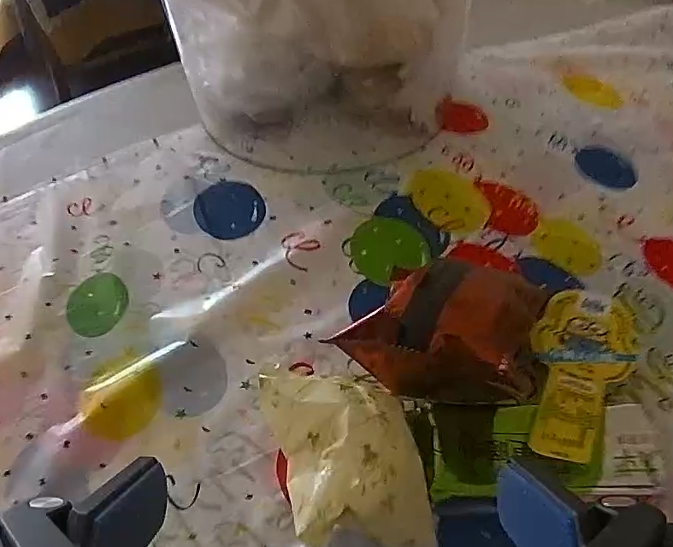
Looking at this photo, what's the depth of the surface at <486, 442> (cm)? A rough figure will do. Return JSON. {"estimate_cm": 25}
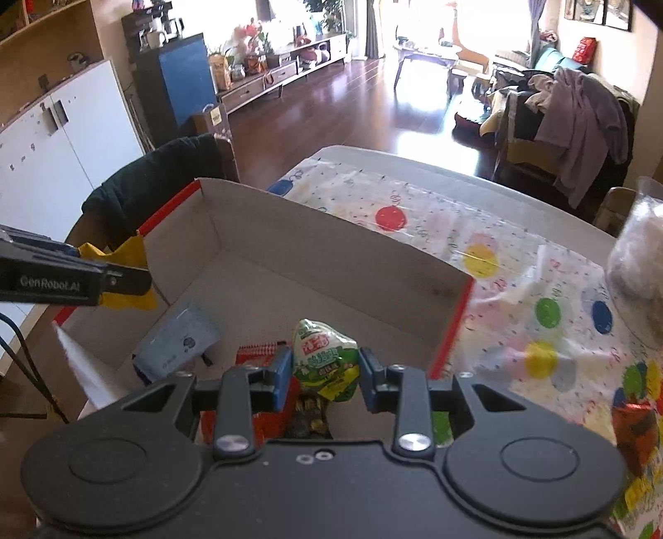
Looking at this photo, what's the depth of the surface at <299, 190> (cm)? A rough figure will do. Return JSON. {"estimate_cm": 44}
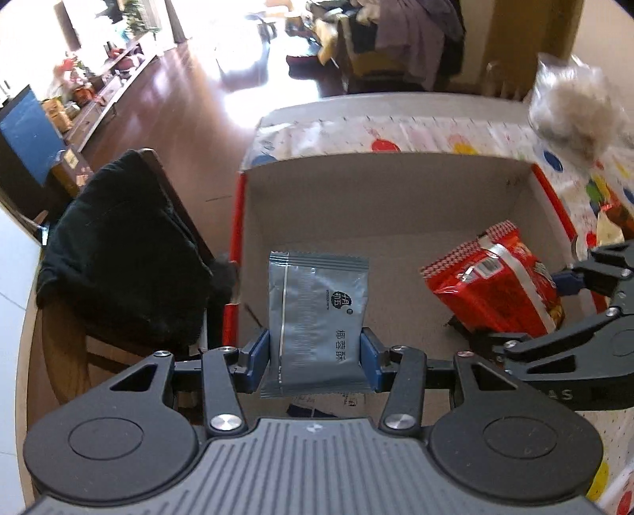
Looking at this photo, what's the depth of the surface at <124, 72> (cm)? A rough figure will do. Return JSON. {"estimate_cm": 212}
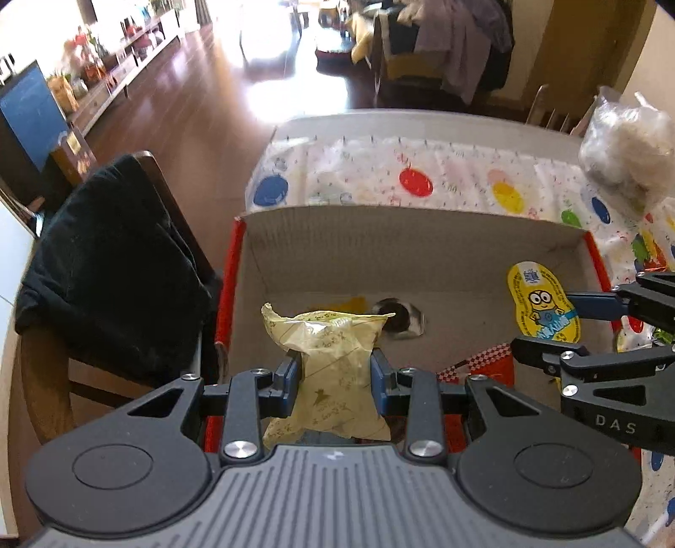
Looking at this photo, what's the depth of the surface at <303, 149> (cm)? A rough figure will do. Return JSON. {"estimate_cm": 38}
